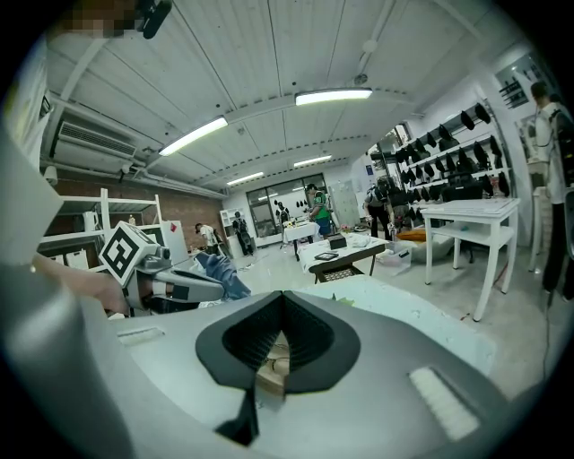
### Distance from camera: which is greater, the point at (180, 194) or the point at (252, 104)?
the point at (180, 194)

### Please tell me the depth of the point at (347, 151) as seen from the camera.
~4.02 m

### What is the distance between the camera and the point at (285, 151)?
~3.63 m

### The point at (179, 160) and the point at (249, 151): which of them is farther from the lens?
the point at (249, 151)

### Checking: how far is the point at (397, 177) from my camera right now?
~4.58 m

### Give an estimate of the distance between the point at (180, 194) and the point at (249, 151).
~2.35 m

